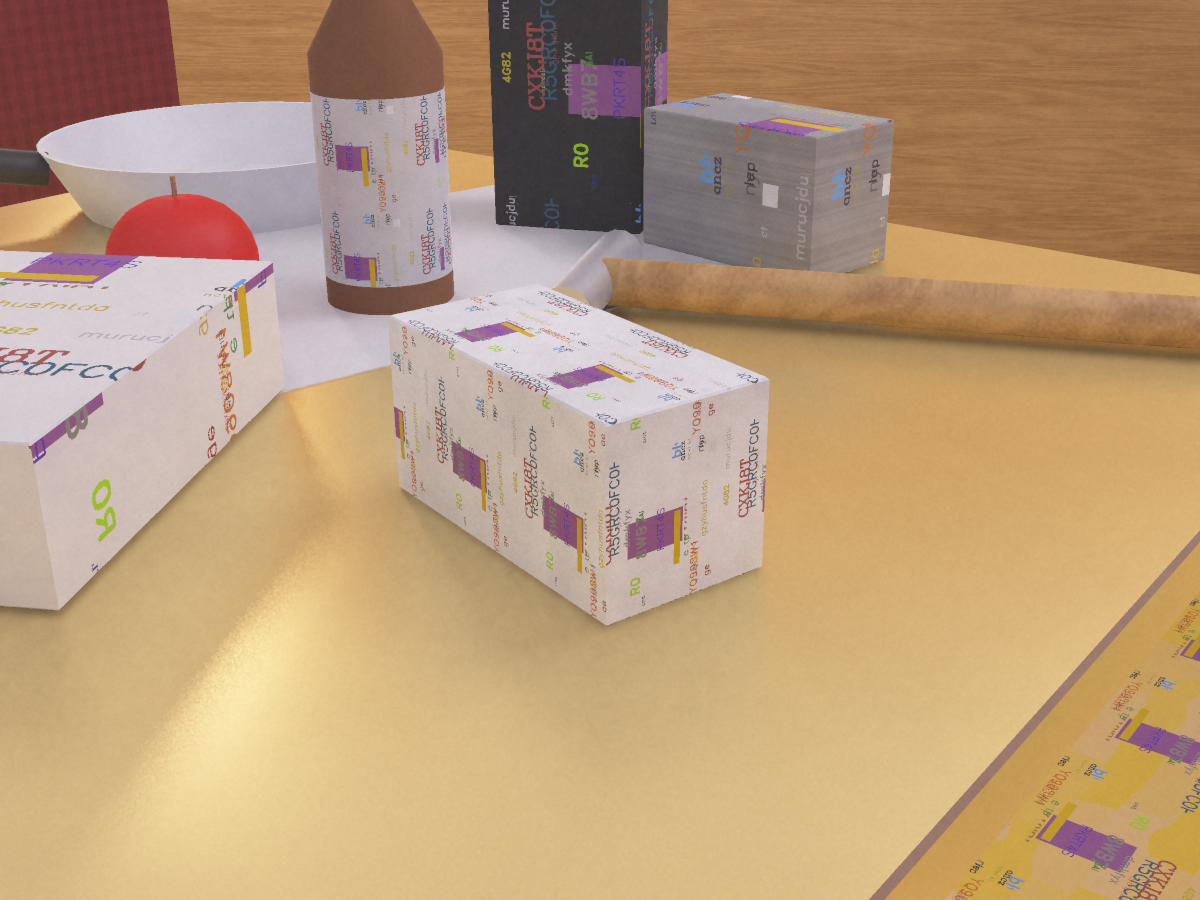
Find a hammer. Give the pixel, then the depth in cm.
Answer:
(878, 299), 71.8 cm

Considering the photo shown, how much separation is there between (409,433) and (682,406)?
13.3cm

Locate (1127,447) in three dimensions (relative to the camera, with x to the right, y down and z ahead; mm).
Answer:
(214, -1, 593)

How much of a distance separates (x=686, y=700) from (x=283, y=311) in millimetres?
416

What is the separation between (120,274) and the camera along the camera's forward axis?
0.62 m

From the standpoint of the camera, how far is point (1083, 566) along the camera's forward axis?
0.50 metres

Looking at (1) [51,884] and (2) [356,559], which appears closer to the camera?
(1) [51,884]

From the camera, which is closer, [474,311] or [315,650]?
[315,650]

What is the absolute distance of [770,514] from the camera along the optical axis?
0.54 metres

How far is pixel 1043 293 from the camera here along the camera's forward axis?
0.70 metres

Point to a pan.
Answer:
(184, 151)

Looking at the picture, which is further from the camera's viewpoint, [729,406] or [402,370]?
[402,370]

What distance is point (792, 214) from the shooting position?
79.4 cm

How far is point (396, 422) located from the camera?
550mm

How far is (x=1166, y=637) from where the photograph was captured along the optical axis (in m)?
2.08

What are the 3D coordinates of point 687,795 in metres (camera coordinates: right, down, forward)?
(0.023, 0.091, 0.384)

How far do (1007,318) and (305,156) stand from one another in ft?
1.88

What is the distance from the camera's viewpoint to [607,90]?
0.87 metres
